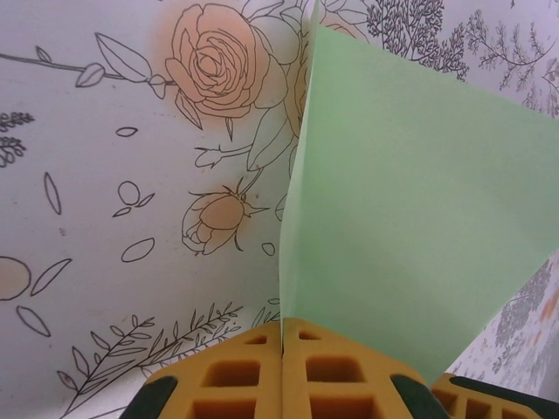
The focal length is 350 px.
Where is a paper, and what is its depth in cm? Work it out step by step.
Position in the image: (420, 213)
Edge pixels: (293, 171), (537, 267)
Span in pixels = √((537 - 293)² + (267 - 171)²) = 262 px
Real span ≈ 7.6 cm
Depth = focal length × real span / span in pixels = 350 × 7.6 / 262 = 10.2 cm
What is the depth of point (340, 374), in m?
0.072
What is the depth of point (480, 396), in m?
0.125
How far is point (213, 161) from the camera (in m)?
0.089
